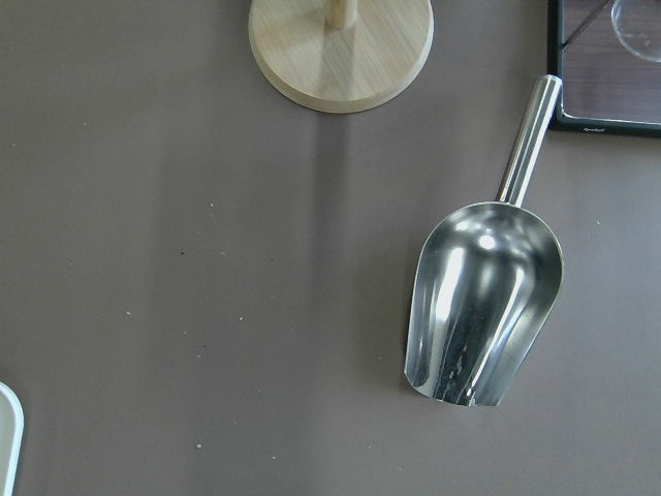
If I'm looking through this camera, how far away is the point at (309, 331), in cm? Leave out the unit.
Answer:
36.0
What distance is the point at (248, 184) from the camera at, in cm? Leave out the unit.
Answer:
37.8
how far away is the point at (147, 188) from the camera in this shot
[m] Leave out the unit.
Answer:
0.377
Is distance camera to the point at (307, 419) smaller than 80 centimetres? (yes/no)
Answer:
yes
